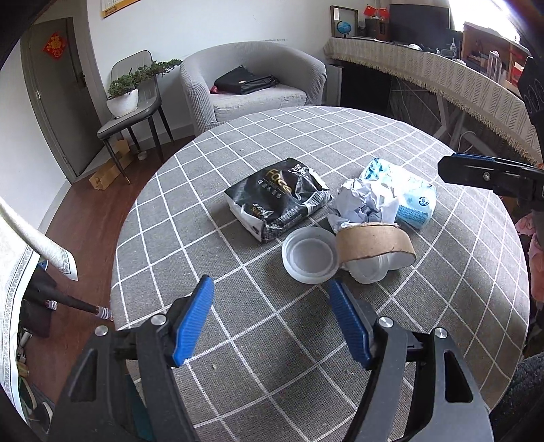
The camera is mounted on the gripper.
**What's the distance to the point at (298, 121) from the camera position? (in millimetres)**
Depth: 289 millimetres.

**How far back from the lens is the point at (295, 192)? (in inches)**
Maybe 6.2 inches.

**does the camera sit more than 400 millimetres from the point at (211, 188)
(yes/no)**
no

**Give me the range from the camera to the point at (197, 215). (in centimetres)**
Somewhere near 17.7 centimetres.

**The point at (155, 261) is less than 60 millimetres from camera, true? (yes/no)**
no

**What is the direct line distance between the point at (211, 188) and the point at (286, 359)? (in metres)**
Around 0.165 metres, point to point.

